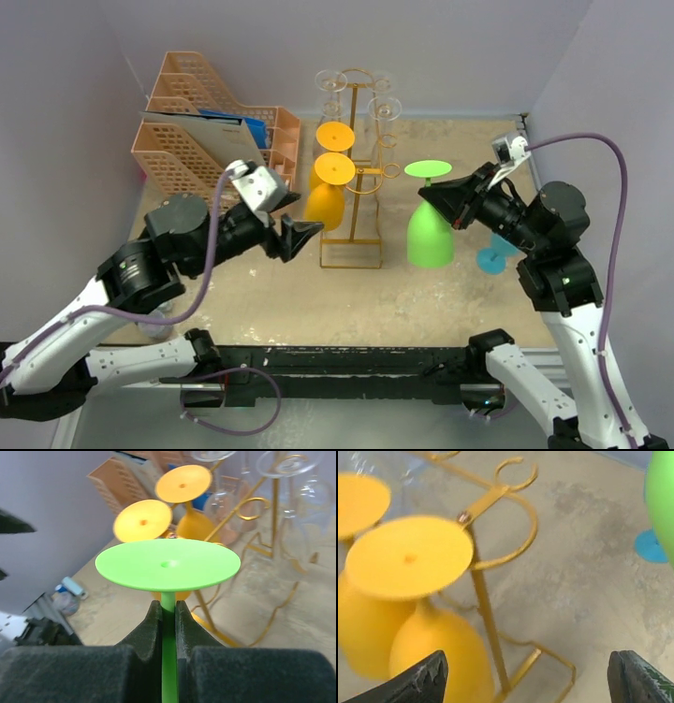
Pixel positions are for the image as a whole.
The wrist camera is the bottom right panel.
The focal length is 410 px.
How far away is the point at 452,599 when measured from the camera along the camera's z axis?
661 mm

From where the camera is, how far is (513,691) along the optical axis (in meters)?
0.56

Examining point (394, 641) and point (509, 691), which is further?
point (509, 691)

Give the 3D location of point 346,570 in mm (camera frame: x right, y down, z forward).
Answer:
(-91, -4, 251)

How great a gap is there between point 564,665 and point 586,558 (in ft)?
0.65

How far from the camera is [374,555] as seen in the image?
0.26 metres

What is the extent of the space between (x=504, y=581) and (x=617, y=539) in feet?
0.69

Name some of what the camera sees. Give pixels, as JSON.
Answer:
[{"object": "gold wire rack", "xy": [486, 604]}]

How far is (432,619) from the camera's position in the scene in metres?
0.30

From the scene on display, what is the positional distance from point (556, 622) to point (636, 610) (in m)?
0.12

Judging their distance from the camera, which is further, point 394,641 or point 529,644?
point 529,644

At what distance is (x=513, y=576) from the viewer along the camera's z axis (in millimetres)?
677

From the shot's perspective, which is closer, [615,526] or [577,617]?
[577,617]

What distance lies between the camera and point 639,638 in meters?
0.58

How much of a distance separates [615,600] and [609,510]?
200mm

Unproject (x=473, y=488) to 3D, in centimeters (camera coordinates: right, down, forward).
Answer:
(-6.0, -17.3, 82.2)

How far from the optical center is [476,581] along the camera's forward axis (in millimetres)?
341

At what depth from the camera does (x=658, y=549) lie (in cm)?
67.0
